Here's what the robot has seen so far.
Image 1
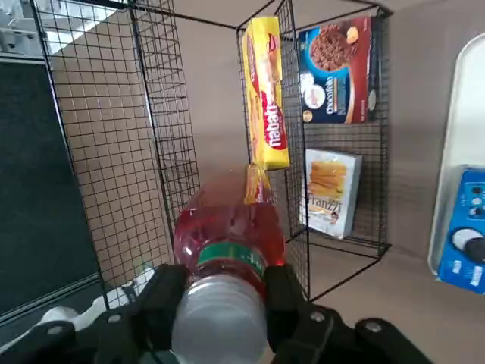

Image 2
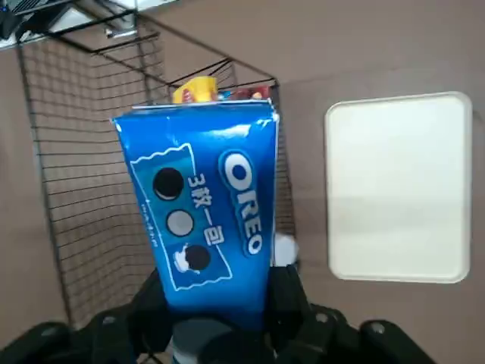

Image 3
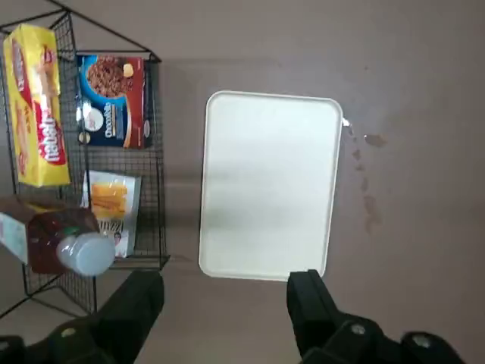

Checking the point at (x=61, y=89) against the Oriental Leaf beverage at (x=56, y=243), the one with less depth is the Oriental Leaf beverage at (x=56, y=243).
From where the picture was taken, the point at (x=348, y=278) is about 0.64 m away.
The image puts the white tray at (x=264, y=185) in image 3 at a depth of 0.61 m.
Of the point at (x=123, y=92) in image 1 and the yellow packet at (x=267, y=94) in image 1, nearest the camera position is the yellow packet at (x=267, y=94) in image 1.
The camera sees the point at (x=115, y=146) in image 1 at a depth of 1.19 m.
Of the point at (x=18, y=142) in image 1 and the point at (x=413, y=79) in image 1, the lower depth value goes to the point at (x=413, y=79) in image 1.
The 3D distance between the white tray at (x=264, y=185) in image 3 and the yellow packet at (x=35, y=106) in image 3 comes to 0.40 m.
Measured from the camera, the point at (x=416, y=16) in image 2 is 0.56 m away.
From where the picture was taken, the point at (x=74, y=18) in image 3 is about 0.55 m away.
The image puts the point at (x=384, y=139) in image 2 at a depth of 0.60 m.
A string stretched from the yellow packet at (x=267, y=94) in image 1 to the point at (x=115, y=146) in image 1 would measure 0.97 m.
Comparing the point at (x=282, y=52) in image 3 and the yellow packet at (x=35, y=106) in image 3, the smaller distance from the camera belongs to the yellow packet at (x=35, y=106) in image 3.
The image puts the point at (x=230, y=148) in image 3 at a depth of 0.59 m.
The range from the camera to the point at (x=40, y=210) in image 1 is 1.45 m.
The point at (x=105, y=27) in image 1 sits 1.02 m from the camera.
